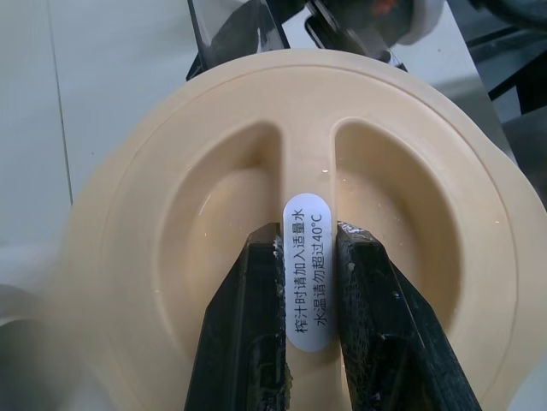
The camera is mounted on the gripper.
**How far off is the spot at pixel 229,205 from whoever took this picture? Reply in plain English.**
It's 0.112 metres away.

**How far off is the pale orange lid located at 291,222 from whoever took this picture? Reply in plain English.**
Its depth is about 0.091 metres.

**distance camera the spot at pixel 417,338
Reply in plain English.**
About 0.059 metres from the camera.

**How far off is the pale orange lid located at 291,222 from the spot at pixel 383,163? Reply in plain English.**
About 0.041 metres.

**For this image, determine the depth of the spot at pixel 341,271. Reply in plain English.**
0.083 metres, roughly.

**Range to the spot at pixel 291,259? Reply in plain English.**
It's about 0.088 metres away.

**What's the as-the-crow-flies distance from the spot at pixel 336,93 to the spot at pixel 341,271? Reply in plain English.**
I get 0.058 metres.

